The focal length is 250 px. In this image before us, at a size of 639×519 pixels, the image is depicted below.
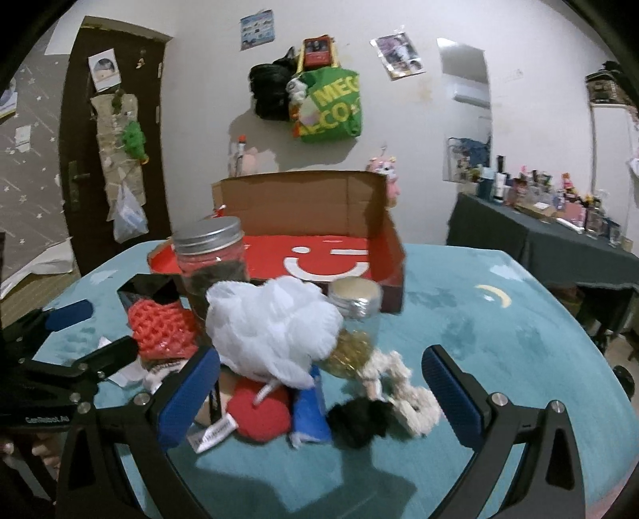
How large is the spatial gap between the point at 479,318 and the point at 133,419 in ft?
1.077

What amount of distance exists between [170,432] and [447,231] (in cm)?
144.0

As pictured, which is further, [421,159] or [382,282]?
[421,159]

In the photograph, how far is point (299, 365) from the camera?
0.445 ft

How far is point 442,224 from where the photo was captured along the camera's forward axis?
4.017ft

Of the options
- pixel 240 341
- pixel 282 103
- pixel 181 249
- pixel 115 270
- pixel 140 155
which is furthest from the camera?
pixel 140 155

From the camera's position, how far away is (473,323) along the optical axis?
0.817ft

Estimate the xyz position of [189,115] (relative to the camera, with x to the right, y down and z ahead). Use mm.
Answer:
(-818, -1017, 1128)

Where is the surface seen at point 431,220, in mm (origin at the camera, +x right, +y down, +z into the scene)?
(616, -312, 1228)

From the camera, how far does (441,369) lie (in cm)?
8.6

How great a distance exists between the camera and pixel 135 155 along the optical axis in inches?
38.50

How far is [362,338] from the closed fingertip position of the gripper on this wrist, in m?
0.062

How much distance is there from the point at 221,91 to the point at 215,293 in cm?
151.1

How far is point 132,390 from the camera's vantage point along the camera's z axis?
0.541 ft

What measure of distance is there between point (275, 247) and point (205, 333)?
298mm

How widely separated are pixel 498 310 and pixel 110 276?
2.312ft

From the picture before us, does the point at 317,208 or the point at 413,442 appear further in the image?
the point at 317,208

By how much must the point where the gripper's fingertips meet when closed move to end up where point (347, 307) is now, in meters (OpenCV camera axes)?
(0.018, -0.015, 0.041)

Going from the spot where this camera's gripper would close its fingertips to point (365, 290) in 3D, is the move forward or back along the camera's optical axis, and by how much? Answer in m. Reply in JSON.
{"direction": "forward", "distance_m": 0.050}

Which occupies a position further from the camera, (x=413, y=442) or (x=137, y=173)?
(x=137, y=173)

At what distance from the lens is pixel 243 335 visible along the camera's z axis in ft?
0.432

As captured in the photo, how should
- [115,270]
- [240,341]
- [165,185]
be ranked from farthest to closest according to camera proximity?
1. [165,185]
2. [115,270]
3. [240,341]

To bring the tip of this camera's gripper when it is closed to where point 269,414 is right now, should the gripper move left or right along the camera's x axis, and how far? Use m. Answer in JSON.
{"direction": "left", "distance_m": 0.034}

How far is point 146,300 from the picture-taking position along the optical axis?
0.180 meters

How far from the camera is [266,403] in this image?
14.4 cm

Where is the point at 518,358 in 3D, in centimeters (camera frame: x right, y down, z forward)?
(21.2, 8.7, 18.7)

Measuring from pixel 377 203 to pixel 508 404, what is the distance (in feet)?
1.482
